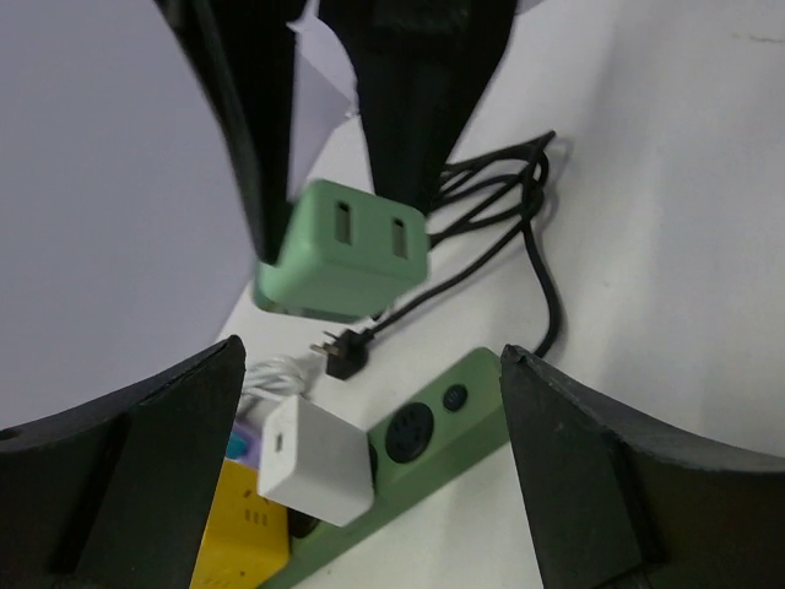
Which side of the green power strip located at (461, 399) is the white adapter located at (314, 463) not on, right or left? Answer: right
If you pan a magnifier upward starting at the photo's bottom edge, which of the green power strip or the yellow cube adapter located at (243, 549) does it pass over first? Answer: the yellow cube adapter
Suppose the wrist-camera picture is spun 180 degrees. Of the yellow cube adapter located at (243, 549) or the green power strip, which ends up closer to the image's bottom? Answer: the green power strip
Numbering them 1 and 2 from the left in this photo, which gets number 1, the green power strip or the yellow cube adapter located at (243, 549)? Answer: the yellow cube adapter
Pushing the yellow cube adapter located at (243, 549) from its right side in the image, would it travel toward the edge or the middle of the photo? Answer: the edge
